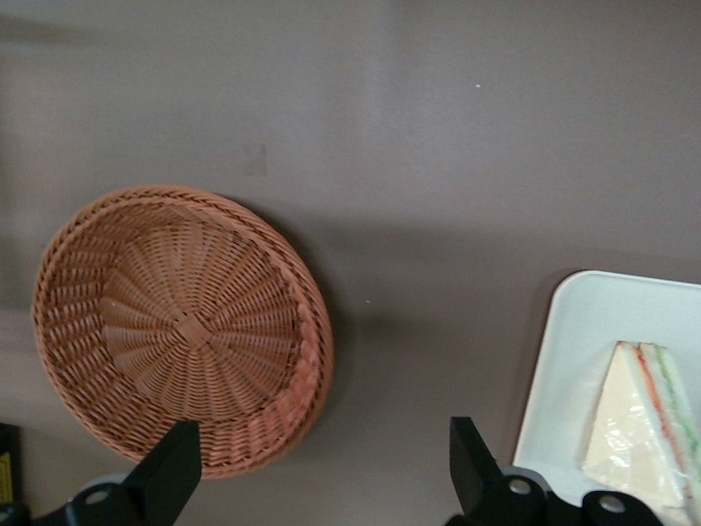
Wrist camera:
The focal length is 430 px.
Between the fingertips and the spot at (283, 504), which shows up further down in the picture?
The spot at (283, 504) is further down in the picture.
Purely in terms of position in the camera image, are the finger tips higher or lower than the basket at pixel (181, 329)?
In the camera image, the finger tips appear lower than the basket at pixel (181, 329).
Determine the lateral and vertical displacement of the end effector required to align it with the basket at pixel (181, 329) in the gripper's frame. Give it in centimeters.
The sideways and vertical offset from the gripper's axis to the basket at pixel (181, 329) is 16.6 centimeters left and 5.6 centimeters down.
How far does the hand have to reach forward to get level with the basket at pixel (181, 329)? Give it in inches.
Counting only the direction the gripper points, the basket at pixel (181, 329) is ahead of the jaw tips by 10.8 inches.
